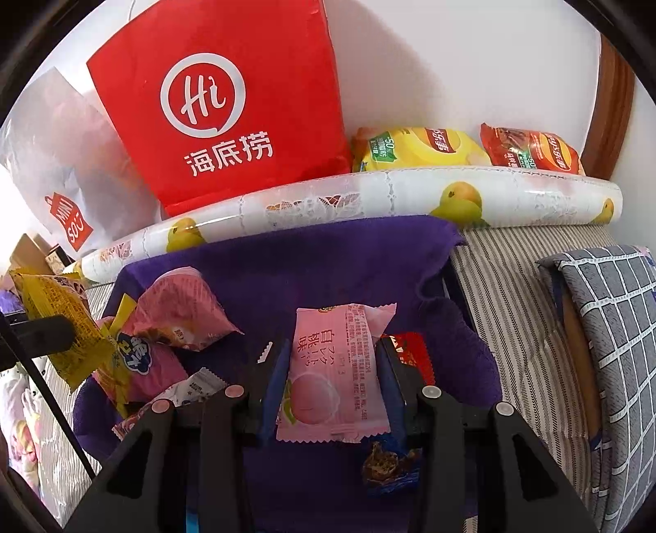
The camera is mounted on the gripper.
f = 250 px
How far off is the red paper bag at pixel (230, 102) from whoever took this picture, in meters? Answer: Roughly 0.158 meters.
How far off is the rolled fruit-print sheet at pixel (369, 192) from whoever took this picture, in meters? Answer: Roughly 0.188 meters.
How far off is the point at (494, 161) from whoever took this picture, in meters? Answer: Roughly 0.242 meters.
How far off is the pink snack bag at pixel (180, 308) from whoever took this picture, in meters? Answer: Roughly 0.154 meters.
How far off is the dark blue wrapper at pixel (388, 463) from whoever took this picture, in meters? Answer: Roughly 0.109 meters.
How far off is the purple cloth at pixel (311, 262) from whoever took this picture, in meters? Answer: Roughly 0.199 meters.
